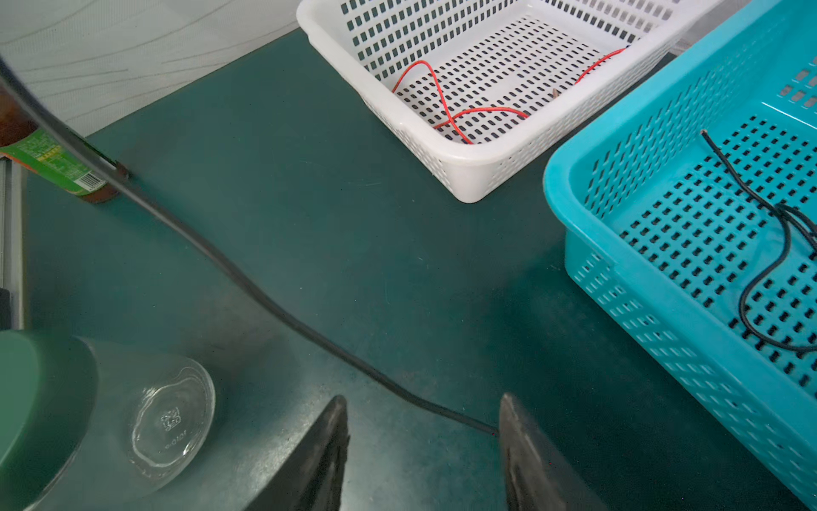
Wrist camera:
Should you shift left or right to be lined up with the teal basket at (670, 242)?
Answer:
Right
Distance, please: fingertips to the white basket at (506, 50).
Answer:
Approximately 16 inches
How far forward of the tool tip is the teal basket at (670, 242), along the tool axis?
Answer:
Approximately 6 inches
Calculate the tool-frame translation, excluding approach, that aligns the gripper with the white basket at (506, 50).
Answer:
4 inches to the right, then 5 inches up
